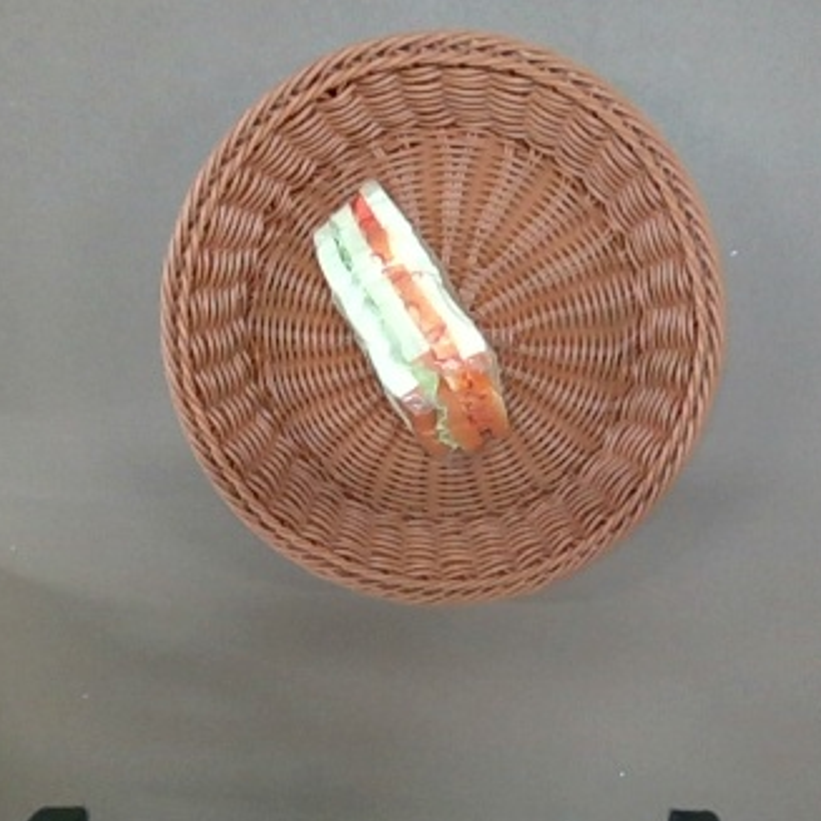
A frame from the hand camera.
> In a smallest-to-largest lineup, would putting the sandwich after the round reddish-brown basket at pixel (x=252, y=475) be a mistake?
yes
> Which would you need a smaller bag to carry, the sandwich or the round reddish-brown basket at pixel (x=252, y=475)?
the sandwich
